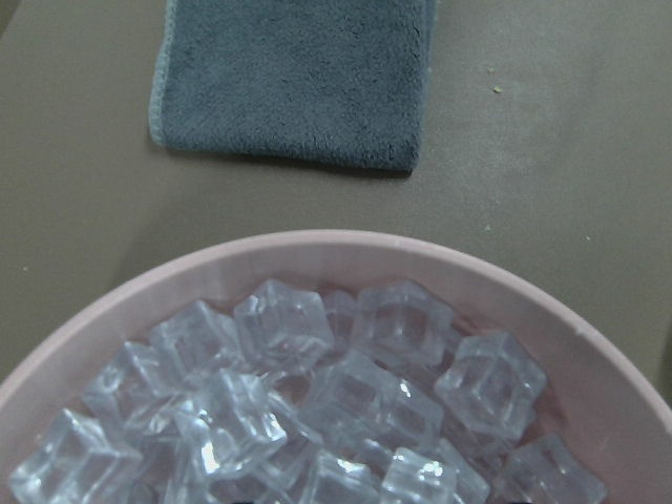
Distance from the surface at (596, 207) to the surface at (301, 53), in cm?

Somewhere around 15.7cm.

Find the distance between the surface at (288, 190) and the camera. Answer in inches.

It's roughly 8.9in from the lens.

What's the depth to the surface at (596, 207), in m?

It's about 0.229m away.

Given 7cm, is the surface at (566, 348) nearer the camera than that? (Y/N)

N.

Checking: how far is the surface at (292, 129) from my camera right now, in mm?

It's roughly 218mm from the lens.

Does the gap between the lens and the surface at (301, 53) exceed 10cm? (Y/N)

Y.

